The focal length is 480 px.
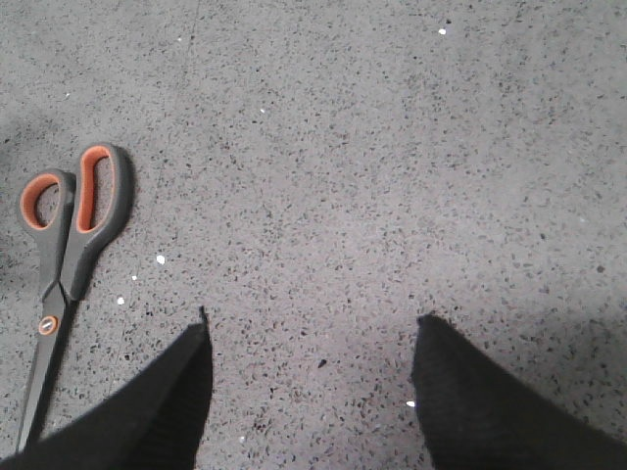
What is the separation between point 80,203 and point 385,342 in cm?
20.4

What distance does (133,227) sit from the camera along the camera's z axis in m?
0.292

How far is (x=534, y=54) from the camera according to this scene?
0.272m

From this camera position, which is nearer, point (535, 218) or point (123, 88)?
point (535, 218)

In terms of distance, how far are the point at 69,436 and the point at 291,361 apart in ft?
0.550

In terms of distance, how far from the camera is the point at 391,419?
0.691 feet

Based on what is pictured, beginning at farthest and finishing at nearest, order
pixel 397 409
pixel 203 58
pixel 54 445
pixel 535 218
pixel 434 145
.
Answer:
1. pixel 203 58
2. pixel 434 145
3. pixel 535 218
4. pixel 397 409
5. pixel 54 445

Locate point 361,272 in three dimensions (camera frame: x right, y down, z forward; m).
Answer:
(0.023, 0.024, 0.243)

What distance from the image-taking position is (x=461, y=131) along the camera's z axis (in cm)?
26.3

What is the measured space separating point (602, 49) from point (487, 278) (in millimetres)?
147

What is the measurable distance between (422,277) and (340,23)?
18.6 centimetres

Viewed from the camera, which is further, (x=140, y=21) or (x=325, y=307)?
(x=140, y=21)

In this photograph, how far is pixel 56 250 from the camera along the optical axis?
0.939ft

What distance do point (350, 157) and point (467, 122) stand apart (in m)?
0.067

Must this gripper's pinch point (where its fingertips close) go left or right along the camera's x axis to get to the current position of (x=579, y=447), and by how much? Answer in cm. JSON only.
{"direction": "right", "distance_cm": 3.4}

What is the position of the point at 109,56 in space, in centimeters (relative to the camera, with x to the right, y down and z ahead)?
(-15.9, -12.9, 36.9)

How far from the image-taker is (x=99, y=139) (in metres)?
0.333

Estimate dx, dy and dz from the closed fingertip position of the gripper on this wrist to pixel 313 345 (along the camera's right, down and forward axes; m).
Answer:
(-0.002, 0.027, 0.116)

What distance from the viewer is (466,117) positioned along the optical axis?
266 millimetres

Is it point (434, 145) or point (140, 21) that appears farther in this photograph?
point (140, 21)

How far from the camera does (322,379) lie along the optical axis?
22.5cm

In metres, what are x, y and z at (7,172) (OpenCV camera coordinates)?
(-0.219, -0.037, 0.342)

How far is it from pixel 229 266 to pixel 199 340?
164mm

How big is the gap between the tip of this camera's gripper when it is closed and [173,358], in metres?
0.037

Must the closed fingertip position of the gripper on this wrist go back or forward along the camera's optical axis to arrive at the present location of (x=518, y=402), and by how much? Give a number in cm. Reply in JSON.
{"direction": "back", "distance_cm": 4.1}

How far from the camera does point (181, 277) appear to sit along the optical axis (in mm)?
268

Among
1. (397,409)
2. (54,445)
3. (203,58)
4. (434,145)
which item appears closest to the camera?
(54,445)
